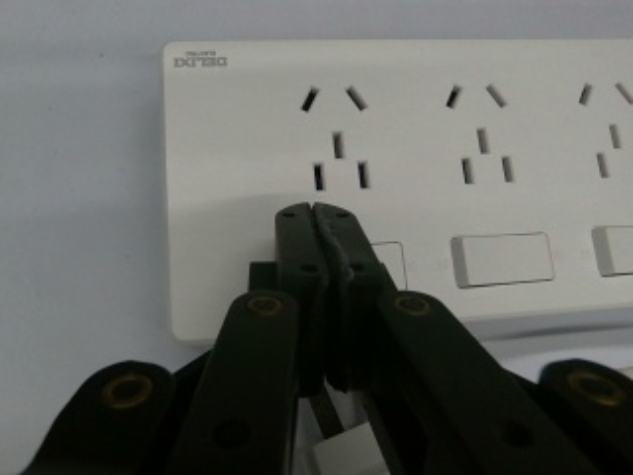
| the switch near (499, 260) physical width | 0.5 in |
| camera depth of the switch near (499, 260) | 4.6 in |
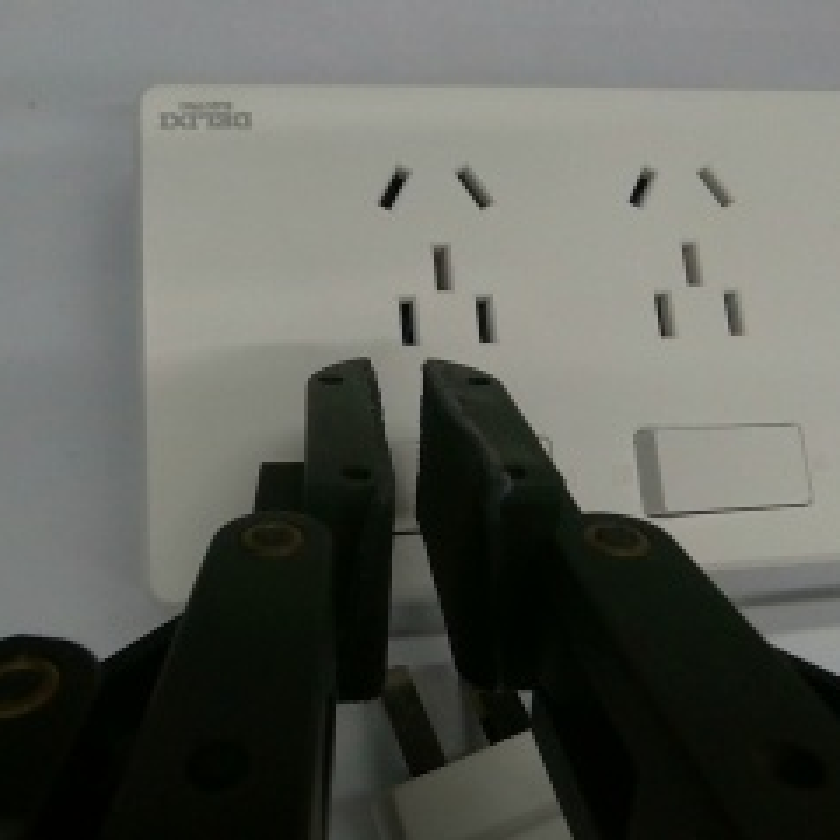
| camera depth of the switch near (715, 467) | 4.7 in |
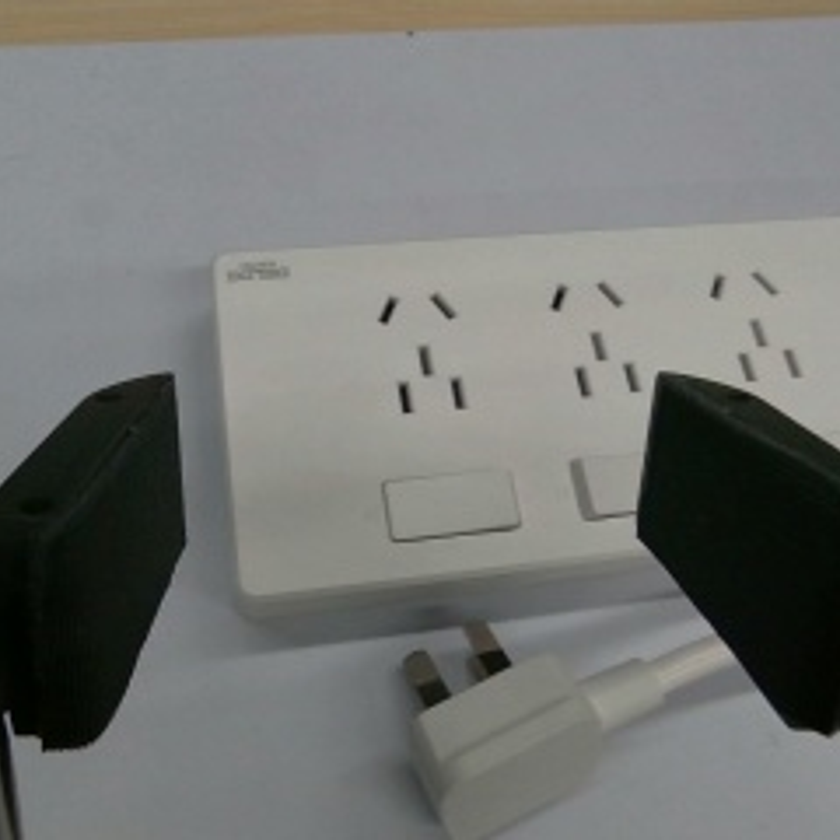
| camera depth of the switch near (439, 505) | 6.5 in |
